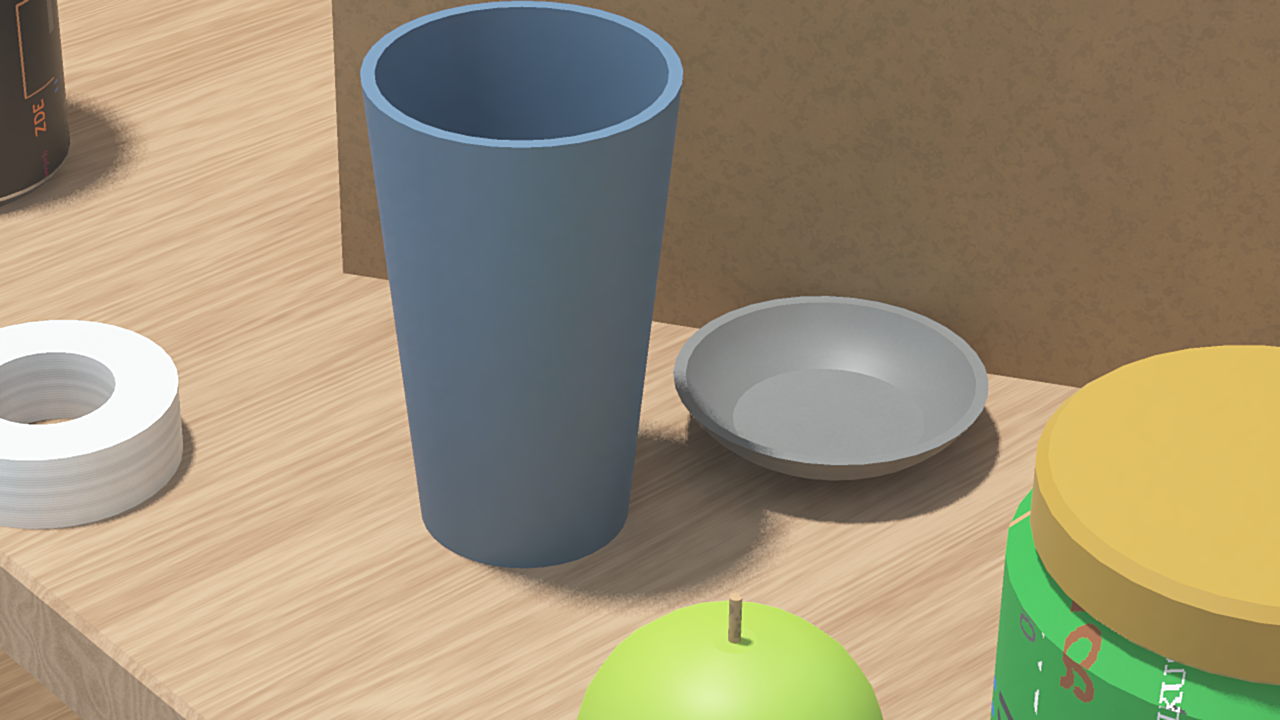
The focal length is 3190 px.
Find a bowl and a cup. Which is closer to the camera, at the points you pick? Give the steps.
Bowl: at (830, 386), depth ≈ 78.2 cm
Cup: at (522, 263), depth ≈ 67.1 cm
Depths: 67.1 < 78.2
Answer: cup
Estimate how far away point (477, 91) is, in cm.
71.6
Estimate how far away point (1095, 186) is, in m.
0.761
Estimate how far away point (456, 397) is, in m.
0.698
